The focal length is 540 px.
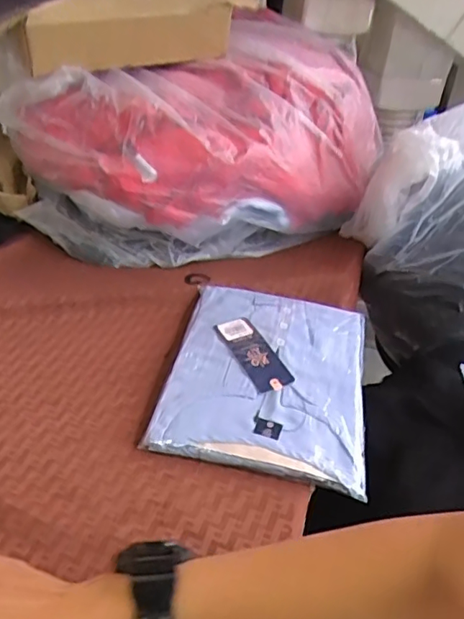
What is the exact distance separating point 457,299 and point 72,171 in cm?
53.4

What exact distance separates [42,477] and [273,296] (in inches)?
13.67

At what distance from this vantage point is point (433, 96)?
1.209 meters

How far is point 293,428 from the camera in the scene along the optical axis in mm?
548

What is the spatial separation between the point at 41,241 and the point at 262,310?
12.93 inches

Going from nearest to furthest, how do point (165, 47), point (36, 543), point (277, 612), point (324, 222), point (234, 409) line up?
1. point (277, 612)
2. point (36, 543)
3. point (234, 409)
4. point (165, 47)
5. point (324, 222)

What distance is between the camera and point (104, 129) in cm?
64.9

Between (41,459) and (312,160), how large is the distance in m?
0.512

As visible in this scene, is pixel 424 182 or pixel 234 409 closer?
pixel 234 409

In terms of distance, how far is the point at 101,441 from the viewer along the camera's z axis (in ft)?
1.779

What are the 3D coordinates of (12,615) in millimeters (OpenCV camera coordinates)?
(-125, 174, 312)

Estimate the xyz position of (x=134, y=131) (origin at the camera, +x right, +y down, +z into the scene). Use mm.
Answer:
(-116, -213, 641)

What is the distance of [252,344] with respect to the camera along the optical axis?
0.622 m

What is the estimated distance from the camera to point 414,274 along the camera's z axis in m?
0.763

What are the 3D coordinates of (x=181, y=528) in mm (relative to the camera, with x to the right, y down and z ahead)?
(-44, 192, 478)

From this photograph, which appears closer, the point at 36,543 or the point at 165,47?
the point at 36,543

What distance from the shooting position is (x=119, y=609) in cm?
31.3

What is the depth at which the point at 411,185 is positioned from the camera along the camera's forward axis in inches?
28.57

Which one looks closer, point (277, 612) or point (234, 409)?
point (277, 612)

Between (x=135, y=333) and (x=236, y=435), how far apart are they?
191 millimetres

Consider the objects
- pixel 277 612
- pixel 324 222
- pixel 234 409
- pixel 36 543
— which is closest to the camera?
pixel 277 612

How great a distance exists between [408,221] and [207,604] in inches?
21.98

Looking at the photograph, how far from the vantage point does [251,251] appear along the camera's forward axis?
80.7 centimetres
